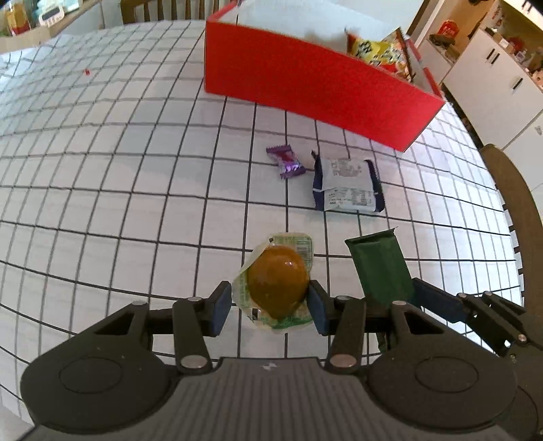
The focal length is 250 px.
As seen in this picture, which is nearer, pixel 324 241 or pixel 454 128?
pixel 324 241

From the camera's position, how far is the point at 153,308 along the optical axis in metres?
0.18

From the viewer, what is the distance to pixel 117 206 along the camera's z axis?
209mm

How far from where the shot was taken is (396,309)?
0.09m

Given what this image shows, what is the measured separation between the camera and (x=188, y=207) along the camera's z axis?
222mm

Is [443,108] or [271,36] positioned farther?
[443,108]

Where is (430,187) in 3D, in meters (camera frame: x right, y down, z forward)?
(0.219, -0.052, 0.291)

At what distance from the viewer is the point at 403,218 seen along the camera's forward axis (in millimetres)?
260

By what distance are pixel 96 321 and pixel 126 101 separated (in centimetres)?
26.2

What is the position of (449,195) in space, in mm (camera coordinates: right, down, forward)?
(259, -44, 295)

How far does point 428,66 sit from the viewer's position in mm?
1899

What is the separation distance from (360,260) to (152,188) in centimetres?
19.2

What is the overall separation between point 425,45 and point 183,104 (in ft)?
9.91

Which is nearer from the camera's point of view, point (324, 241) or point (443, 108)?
point (324, 241)

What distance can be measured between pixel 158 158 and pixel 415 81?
13.68 inches

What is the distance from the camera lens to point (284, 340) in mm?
190

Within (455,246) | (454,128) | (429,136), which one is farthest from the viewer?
(454,128)

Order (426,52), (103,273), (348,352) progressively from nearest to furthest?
(348,352)
(103,273)
(426,52)

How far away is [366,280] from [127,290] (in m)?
0.19

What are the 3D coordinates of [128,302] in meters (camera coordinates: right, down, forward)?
(-0.115, 0.063, 0.179)

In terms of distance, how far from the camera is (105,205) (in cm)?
20.7

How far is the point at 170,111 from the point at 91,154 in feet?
0.35

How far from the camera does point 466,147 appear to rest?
0.36 metres
